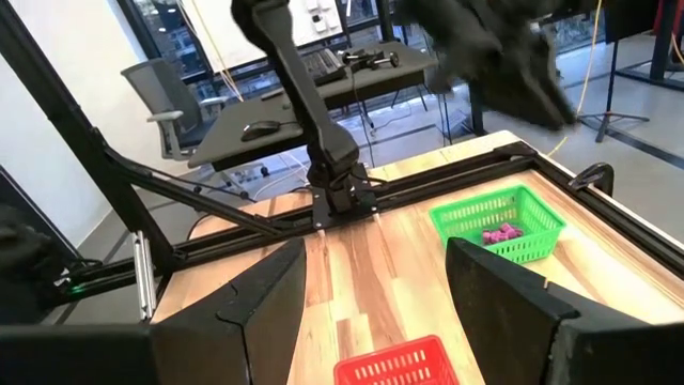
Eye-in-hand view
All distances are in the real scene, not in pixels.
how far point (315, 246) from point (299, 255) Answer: Approx. 542 millimeters
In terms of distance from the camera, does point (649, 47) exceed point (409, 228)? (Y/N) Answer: Y
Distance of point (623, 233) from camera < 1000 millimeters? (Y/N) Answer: Y
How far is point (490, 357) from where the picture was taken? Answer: Approx. 80 millimeters
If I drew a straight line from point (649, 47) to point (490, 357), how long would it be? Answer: Approx. 4271 millimeters
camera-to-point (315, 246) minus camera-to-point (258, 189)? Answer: Approx. -2182 millimeters
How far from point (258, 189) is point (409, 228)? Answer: Approx. 2364 millimeters
